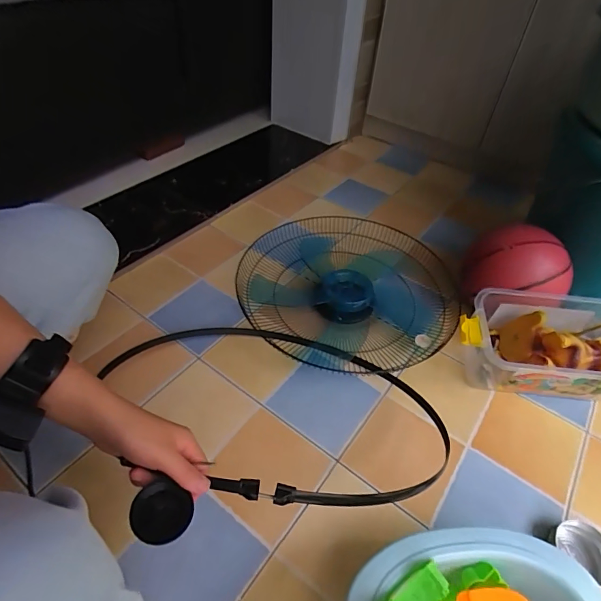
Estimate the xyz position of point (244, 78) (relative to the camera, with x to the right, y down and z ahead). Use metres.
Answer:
(-0.196, -0.785, 1.413)

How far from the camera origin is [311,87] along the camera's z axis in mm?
1196

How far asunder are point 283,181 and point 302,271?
0.379m

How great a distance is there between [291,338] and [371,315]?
6.57 inches

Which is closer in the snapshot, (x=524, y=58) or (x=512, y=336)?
(x=512, y=336)

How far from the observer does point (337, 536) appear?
535 mm

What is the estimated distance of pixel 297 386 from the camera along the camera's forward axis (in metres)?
0.705

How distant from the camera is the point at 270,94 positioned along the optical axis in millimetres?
1449

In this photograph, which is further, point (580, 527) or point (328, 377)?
point (328, 377)

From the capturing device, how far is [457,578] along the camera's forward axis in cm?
45.7

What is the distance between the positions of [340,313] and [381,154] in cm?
78.6

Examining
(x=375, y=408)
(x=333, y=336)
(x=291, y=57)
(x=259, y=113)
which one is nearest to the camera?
(x=375, y=408)

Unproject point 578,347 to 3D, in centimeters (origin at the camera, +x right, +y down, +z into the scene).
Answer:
(44.9, 7.5, 64.6)

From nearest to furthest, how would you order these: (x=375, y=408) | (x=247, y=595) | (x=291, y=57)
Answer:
(x=247, y=595), (x=375, y=408), (x=291, y=57)

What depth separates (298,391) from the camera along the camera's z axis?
70.0 cm

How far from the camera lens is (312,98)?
1.234m

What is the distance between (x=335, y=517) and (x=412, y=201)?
88.7cm

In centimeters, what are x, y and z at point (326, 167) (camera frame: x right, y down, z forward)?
(8.2, -41.5, 124.9)

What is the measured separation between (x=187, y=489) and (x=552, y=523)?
0.513m

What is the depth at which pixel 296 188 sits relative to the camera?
114.4 cm

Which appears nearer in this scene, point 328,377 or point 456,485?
point 456,485

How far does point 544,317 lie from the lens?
0.662 meters

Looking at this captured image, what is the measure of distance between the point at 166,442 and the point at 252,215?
2.549 ft
